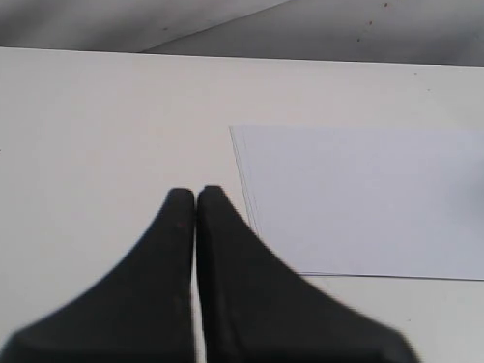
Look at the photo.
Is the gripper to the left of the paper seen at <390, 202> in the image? yep
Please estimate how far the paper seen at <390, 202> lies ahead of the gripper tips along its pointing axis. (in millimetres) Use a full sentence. Along the gripper's pointing direction, the paper seen at <390, 202> lies ahead of the fingertips by 287 millimetres.
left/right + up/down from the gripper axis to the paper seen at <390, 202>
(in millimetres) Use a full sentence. The in-plane displacement from the gripper axis to the paper seen at <390, 202> amounts to 182 millimetres right and 162 millimetres down.
